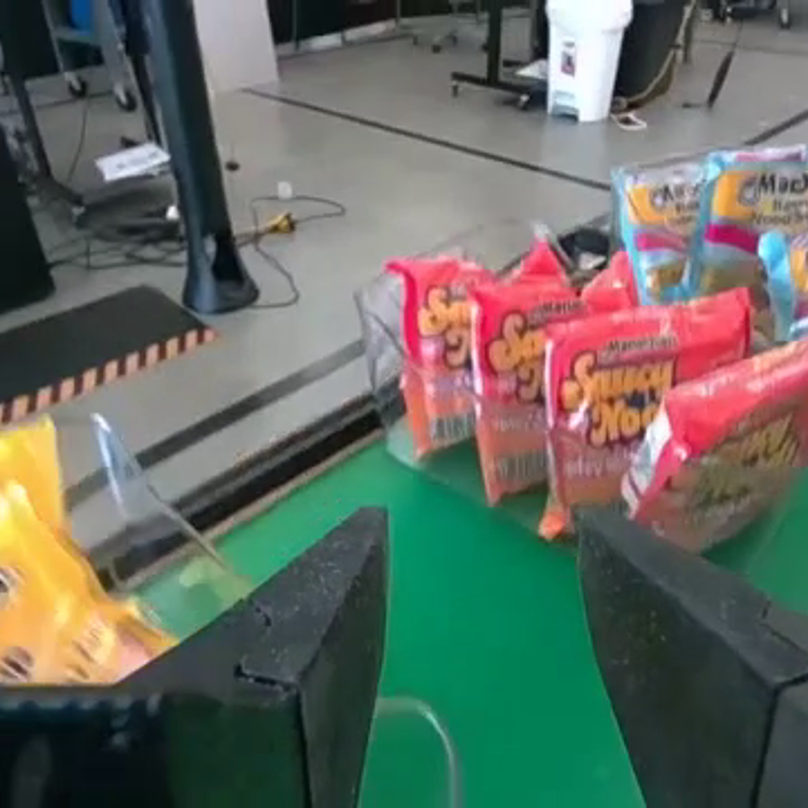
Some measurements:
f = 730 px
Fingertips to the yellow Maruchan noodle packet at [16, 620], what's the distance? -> Around 0.193 m to the yellow Maruchan noodle packet at [16, 620].
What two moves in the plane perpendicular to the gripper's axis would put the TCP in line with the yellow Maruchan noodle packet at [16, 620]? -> The sideways and vertical offset from the gripper's axis to the yellow Maruchan noodle packet at [16, 620] is 0.140 m left and 0.088 m down.
